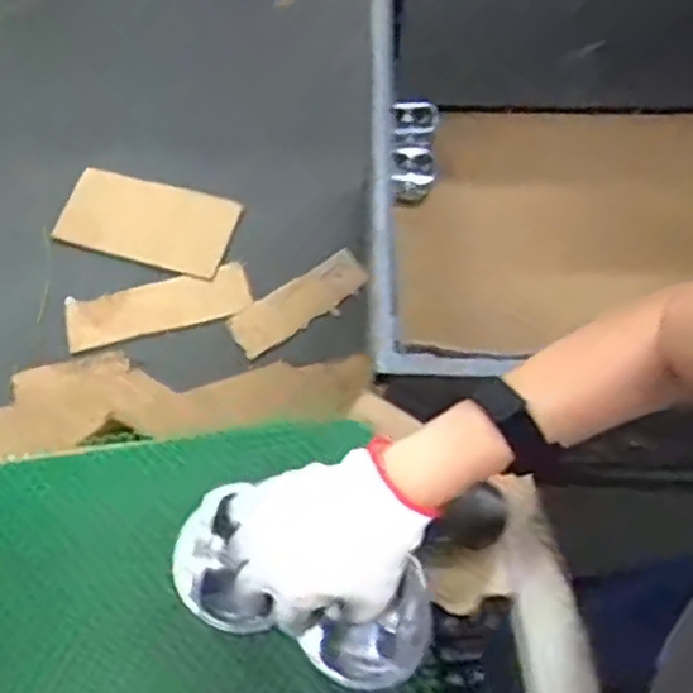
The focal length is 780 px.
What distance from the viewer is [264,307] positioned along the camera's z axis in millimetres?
1655

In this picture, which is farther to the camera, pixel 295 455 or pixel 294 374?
pixel 294 374

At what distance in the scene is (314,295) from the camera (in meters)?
1.658

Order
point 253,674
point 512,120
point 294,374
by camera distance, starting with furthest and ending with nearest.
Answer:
1. point 512,120
2. point 294,374
3. point 253,674

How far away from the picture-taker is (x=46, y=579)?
639mm

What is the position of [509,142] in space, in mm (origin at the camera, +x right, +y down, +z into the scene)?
(331, -422, 1620)

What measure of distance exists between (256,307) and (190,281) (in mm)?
152

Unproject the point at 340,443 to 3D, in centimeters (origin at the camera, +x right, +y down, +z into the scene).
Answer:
(-0.6, 8.2, 68.2)

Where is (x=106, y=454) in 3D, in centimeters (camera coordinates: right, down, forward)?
(-20.8, 9.3, 66.4)

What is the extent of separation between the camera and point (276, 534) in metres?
0.516

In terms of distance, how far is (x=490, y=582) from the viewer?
2.404 feet

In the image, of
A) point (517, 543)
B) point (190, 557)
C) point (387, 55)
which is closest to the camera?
point (190, 557)

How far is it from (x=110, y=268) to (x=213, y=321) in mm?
267

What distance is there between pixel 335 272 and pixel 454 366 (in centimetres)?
85.3

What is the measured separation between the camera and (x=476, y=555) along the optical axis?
2.416 feet

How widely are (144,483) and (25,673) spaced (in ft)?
0.560

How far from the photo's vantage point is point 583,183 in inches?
67.01

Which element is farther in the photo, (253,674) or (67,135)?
(67,135)

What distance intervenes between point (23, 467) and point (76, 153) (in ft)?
6.177

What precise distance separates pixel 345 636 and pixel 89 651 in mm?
217

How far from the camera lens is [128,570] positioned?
64.6 cm

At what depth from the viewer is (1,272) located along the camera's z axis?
2280 millimetres

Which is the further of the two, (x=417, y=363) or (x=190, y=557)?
(x=417, y=363)
